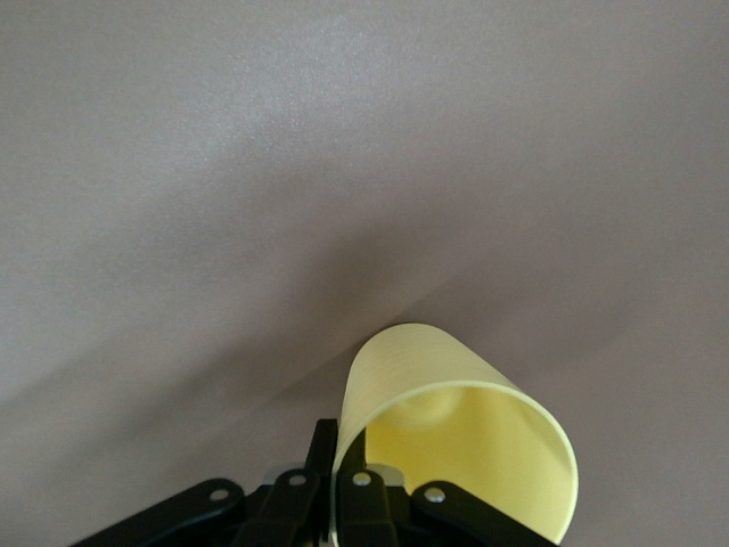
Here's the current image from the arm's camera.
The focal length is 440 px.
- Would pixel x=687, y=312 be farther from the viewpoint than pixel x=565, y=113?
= Yes.
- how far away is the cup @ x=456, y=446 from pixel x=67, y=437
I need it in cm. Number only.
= 17.4
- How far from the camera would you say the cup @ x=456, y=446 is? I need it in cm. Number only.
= 19.9
